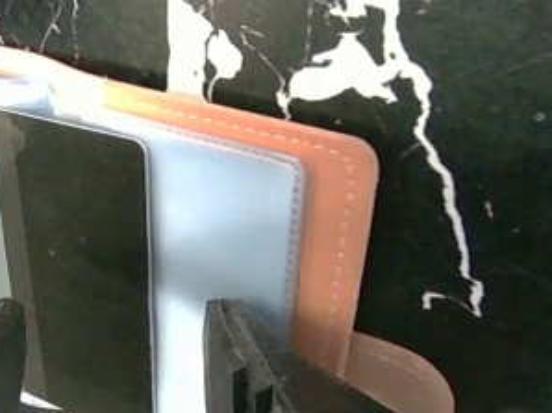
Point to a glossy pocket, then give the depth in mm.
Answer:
(87, 250), 161 mm

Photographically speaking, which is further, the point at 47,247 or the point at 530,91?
the point at 47,247

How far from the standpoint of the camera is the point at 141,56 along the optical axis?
14.7 cm

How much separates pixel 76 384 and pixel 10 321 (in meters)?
0.06

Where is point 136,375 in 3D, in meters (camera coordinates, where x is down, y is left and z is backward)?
(0.040, 0.033, -0.170)

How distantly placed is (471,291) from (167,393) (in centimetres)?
7.5

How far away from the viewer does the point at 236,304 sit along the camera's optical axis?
136mm

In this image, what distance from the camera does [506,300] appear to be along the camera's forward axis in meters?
0.13

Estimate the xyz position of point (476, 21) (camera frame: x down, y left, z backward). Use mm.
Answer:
(-27, -29, -114)

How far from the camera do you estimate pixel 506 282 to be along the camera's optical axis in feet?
0.42

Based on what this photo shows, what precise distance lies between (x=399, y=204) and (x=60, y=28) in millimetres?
81

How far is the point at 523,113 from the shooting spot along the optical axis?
0.381 feet

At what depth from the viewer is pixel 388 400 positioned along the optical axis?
0.15 metres

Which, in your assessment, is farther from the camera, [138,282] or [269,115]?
[138,282]

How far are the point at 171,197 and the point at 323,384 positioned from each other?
6.1 centimetres

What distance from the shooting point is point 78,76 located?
0.15 m

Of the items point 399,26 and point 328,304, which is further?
point 328,304

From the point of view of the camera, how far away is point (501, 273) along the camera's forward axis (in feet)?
0.42
